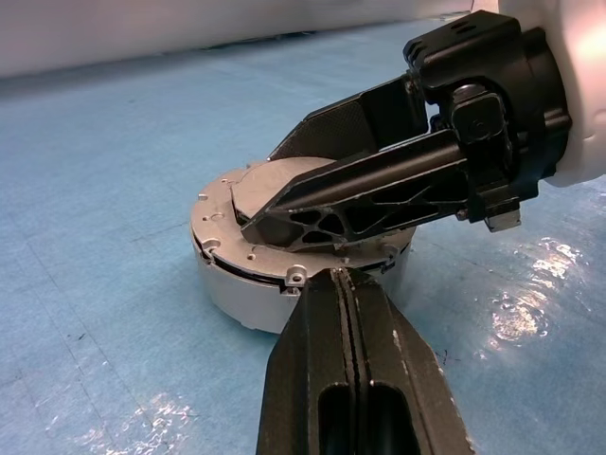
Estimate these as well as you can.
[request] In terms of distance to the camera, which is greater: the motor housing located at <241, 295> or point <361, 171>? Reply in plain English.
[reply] Comparing point <361, 171> and the motor housing located at <241, 295>, the more distant object is the motor housing located at <241, 295>.
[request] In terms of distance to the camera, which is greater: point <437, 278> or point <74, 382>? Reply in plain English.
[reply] Comparing point <74, 382> and point <437, 278>, the more distant object is point <437, 278>.
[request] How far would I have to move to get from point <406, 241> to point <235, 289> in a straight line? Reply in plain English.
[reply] The vector from point <406, 241> to point <235, 289> has a length of 6.1 cm.
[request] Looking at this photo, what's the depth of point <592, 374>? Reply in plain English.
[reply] Judging by eye, point <592, 374> is 13.4 cm from the camera.
